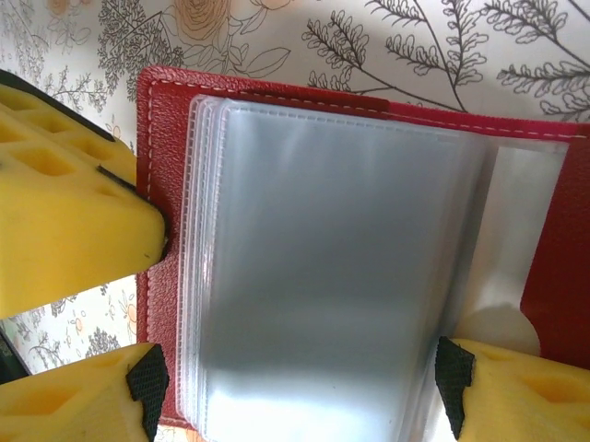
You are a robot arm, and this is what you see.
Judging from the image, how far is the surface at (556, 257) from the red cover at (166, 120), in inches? 4 in
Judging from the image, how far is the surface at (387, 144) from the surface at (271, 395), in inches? 3 in
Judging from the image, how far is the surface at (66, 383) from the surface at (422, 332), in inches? 3 in
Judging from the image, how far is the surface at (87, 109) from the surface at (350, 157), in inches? 8 in
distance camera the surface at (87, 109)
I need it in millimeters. 213 mm
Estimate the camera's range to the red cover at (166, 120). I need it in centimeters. 9 cm
